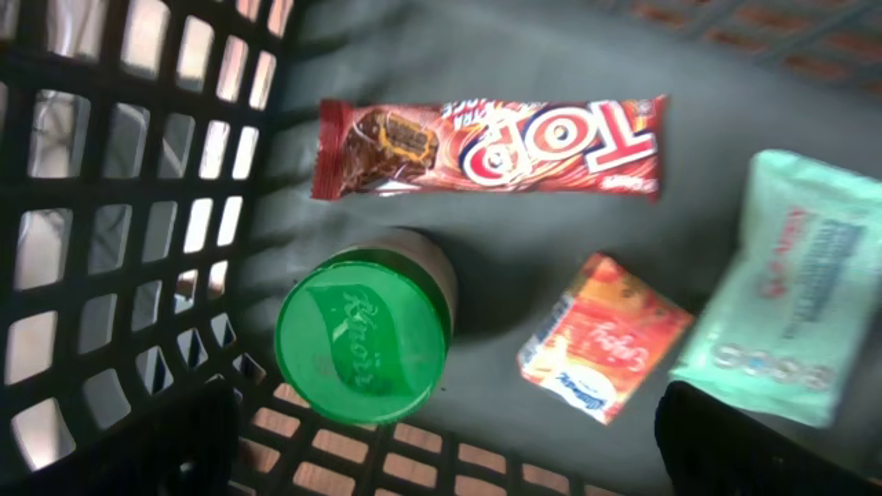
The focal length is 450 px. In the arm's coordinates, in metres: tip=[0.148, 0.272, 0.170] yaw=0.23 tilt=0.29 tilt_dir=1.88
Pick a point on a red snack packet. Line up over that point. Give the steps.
Red snack packet: pixel (473, 145)
Spot straight below the gripper: (446, 300)
Gap right in the picture: about 0.011 m
Gap up in the picture: about 0.062 m
Picture right, in the arm's axes = (cos(yaw), sin(yaw)) = (cos(0.23), sin(0.23)) = (0.974, 0.228)
Picture up, in the arm's axes = (-sin(yaw), cos(yaw)) = (-0.228, 0.974)
Move = gap right * picture right + gap up * picture up = 0.011 * (0.974, 0.228) + 0.062 * (-0.228, 0.974) = (-0.003, 0.063) m
Target = tip + move = (0.148, 0.272) + (-0.003, 0.063) = (0.145, 0.335) m
Distance to move = sqrt((-0.003)^2 + 0.063^2) = 0.063 m
Lined up to begin with (within 0.02 m)? 0.063 >= 0.02, so no
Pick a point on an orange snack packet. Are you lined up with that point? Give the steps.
Orange snack packet: pixel (611, 331)
Spot straight below the gripper: (446, 300)
Gap right in the picture: about 0.079 m
Gap up in the picture: about -0.026 m
Picture right, in the arm's axes = (cos(yaw), sin(yaw)) = (cos(0.23), sin(0.23)) = (0.974, 0.228)
Picture up, in the arm's axes = (-sin(yaw), cos(yaw)) = (-0.228, 0.974)
Move = gap right * picture right + gap up * picture up = 0.079 * (0.974, 0.228) + (-0.026) * (-0.228, 0.974) = (0.083, -0.007) m
Target = tip + move = (0.148, 0.272) + (0.083, -0.007) = (0.231, 0.265) m
Distance to move = sqrt(0.083^2 + (-0.007)^2) = 0.083 m
Lined up (within 0.02 m)? 0.083 >= 0.02, so no
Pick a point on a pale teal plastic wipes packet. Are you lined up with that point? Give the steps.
Pale teal plastic wipes packet: pixel (773, 346)
Spot straight below the gripper: (446, 300)
Gap right in the picture: about 0.164 m
Gap up in the picture: about -0.034 m
Picture right, in the arm's axes = (cos(yaw), sin(yaw)) = (cos(0.23), sin(0.23)) = (0.974, 0.228)
Picture up, in the arm's axes = (-sin(yaw), cos(yaw)) = (-0.228, 0.974)
Move = gap right * picture right + gap up * picture up = 0.164 * (0.974, 0.228) + (-0.034) * (-0.228, 0.974) = (0.167, 0.004) m
Target = tip + move = (0.148, 0.272) + (0.167, 0.004) = (0.315, 0.276) m
Distance to move = sqrt(0.167^2 + 0.004^2) = 0.167 m
Lined up (within 0.02 m)? 0.167 >= 0.02, so no
